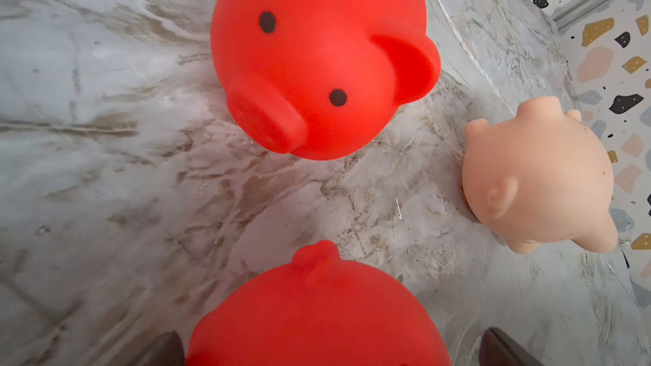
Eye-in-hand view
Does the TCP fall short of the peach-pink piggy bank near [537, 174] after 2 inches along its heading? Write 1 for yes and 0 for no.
1

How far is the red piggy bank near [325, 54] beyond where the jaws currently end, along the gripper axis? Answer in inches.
2.3 inches from the fingertips.

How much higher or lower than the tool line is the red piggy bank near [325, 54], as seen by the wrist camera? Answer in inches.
Target offset 2.9 inches up.

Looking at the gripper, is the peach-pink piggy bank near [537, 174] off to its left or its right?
From what I can see, right.

